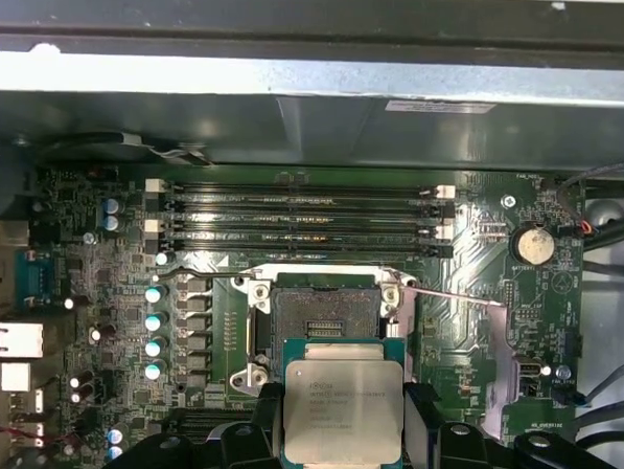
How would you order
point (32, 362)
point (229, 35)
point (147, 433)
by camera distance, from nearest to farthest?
point (229, 35), point (32, 362), point (147, 433)

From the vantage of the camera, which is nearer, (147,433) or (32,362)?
(32,362)

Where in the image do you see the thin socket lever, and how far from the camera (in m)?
(456, 295), 0.227 m

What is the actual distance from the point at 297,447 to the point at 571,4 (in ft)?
0.490

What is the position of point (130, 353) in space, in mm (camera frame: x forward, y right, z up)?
(229, -101, -66)

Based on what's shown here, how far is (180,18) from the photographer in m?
0.076

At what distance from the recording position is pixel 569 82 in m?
0.076

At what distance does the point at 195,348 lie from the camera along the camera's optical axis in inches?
8.74

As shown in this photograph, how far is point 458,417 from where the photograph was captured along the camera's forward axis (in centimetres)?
22.9

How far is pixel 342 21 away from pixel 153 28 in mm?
34

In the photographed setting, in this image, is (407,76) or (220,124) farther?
(220,124)

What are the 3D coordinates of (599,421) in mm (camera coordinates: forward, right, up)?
(198, 142, -92)

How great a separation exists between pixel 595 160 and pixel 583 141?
4.9cm

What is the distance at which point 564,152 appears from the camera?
0.576 feet

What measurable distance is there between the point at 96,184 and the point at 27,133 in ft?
0.216

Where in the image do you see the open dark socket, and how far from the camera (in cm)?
(322, 316), 22.4 cm

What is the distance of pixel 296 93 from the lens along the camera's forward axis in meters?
0.077

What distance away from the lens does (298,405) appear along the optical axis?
0.487 ft

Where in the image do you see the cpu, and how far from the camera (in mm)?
(344, 410), 148 mm

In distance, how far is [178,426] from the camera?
0.732 feet
